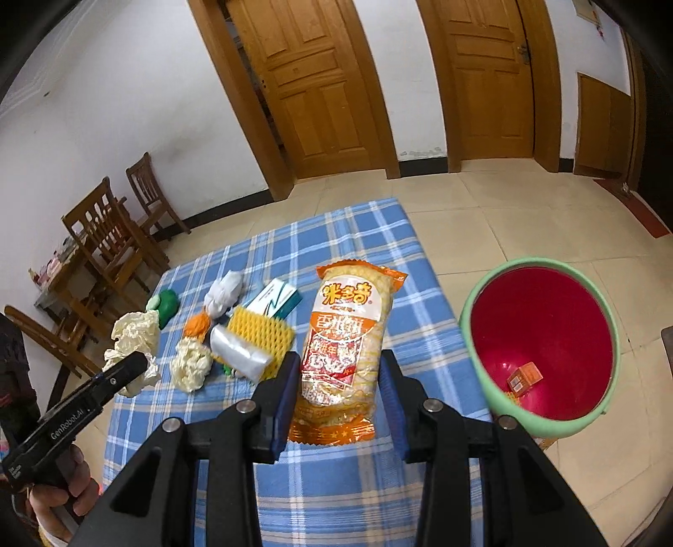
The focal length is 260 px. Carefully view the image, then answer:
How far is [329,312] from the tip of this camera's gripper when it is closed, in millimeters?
28

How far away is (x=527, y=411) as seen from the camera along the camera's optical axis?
173 mm

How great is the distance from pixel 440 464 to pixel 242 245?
51.1 centimetres

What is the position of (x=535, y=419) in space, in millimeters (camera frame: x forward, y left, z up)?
(165, -184, -117)

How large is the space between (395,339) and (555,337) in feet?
1.023

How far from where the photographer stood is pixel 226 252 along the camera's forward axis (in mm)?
495

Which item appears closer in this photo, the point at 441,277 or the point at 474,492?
the point at 474,492

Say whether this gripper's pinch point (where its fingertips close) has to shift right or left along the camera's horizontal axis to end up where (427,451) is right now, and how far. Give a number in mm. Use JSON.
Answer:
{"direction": "right", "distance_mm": 25}

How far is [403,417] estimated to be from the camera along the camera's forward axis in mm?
73

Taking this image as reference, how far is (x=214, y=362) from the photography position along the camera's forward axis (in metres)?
0.311

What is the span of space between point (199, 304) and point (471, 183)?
166.8cm

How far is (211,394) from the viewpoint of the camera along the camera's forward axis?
27.9 centimetres

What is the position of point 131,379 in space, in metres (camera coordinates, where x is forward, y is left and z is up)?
(0.148, 0.164, -0.069)

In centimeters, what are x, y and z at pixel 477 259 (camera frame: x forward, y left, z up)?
(101.2, -61.3, 14.4)

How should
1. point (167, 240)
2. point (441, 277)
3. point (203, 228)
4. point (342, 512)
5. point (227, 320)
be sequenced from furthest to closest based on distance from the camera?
point (167, 240) > point (203, 228) > point (441, 277) > point (227, 320) > point (342, 512)

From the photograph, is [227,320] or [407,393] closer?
[407,393]

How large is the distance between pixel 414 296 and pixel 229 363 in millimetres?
223

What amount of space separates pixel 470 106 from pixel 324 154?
1.223 metres

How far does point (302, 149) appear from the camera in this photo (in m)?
1.867

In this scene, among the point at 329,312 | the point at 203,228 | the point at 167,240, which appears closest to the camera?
the point at 329,312

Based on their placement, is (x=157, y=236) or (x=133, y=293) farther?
(x=157, y=236)

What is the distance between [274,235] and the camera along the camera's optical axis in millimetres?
477

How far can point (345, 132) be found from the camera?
1.675m

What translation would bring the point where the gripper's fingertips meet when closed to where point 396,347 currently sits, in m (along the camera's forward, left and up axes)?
(0.128, -0.059, -0.020)

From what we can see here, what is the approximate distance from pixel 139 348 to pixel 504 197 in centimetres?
171.2

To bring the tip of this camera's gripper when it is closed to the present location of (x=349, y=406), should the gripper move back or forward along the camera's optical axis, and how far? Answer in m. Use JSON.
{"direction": "back", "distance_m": 0.029}

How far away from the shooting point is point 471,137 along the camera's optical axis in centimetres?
150.5
